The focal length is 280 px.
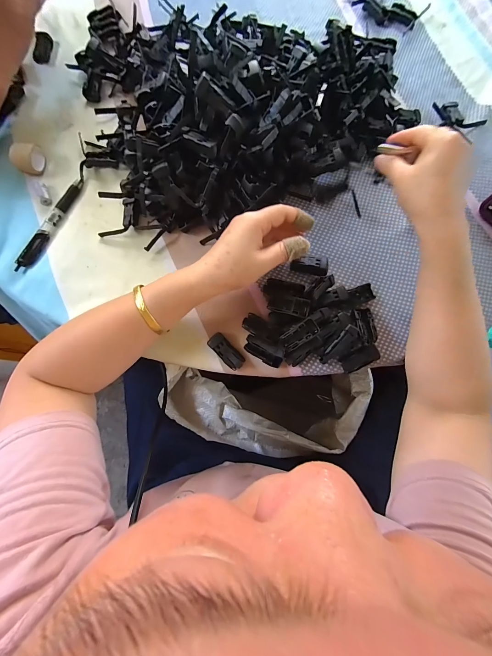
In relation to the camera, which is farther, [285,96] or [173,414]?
[173,414]

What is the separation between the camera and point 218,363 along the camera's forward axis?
1.078ft

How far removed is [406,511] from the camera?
254 mm

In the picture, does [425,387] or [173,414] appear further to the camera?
[173,414]

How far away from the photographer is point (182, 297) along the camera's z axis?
0.28 metres

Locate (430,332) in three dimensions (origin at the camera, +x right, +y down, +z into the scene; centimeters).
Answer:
(19.7, 0.5, 29.9)

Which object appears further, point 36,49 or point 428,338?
point 36,49

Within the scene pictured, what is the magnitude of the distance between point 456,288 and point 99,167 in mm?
456

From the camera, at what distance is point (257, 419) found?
0.53 m

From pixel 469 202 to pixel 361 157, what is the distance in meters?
0.16

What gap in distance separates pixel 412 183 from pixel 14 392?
44.3cm

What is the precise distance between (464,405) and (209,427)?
1.357 ft

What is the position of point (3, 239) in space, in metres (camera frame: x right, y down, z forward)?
(-0.312, -0.114, 0.361)

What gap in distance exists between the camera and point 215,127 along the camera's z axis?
304mm

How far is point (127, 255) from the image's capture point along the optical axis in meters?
0.35

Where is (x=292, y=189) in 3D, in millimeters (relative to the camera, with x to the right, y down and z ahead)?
(61, -185, 374)

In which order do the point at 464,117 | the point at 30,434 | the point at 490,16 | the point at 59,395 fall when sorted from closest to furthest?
the point at 30,434, the point at 59,395, the point at 464,117, the point at 490,16

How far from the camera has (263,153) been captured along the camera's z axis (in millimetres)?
309

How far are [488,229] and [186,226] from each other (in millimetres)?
397

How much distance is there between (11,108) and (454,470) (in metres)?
0.70

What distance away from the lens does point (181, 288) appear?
27.1cm

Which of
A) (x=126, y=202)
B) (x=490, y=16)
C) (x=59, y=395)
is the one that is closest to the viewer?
(x=59, y=395)

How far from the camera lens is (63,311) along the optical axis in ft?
1.14
